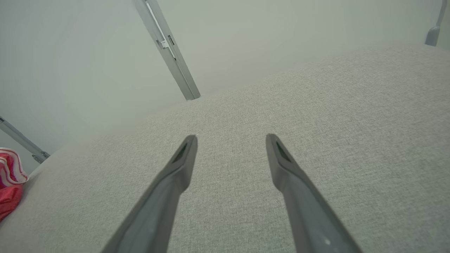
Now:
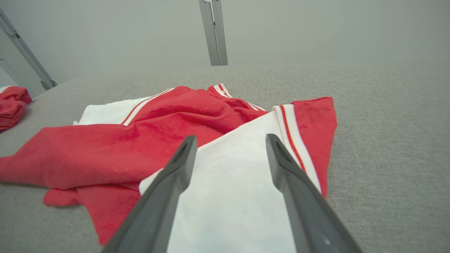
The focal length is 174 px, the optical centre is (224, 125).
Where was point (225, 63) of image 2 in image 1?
[198, 95]
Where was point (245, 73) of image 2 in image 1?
[207, 105]
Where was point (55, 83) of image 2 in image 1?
[46, 154]
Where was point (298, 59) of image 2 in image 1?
[259, 72]
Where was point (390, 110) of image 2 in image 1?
[322, 109]
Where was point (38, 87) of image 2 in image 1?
[31, 162]
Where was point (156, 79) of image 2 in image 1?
[133, 130]
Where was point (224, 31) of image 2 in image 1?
[188, 67]
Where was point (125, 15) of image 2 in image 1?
[96, 76]
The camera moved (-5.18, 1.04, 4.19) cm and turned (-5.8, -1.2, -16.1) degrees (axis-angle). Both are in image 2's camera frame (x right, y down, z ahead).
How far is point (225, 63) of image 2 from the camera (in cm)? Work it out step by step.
Same point in image 1: (198, 95)
Lens distortion: small
Without the rotation = (198, 95) rotated by (5.8, 1.2, 16.1) degrees = (213, 71)
Shift in x = 213 - 225 = -12 px
Pixels from centre = 213 - 224 = -11 px
Depth = (focal length · move right - pixels from centre · move ahead) / shift = (174 · (-5.18) - (-11) · 4.19) / (-12) = (-901.32 - (-46.09)) / (-12) = -855.23 / (-12) = 71.3 cm
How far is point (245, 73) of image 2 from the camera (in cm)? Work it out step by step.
Same point in image 1: (207, 105)
Lens distortion: small
Without the rotation = (207, 105) rotated by (5.8, 1.2, 16.1) degrees = (219, 84)
Shift in x = 219 - 245 = -26 px
Pixels from centre = 219 - 224 = -5 px
Depth = (focal length · move right - pixels from centre · move ahead) / shift = (174 · (-5.18) - (-5) · 4.19) / (-26) = (-901.32 - (-20.95)) / (-26) = -880.37 / (-26) = 33.9 cm
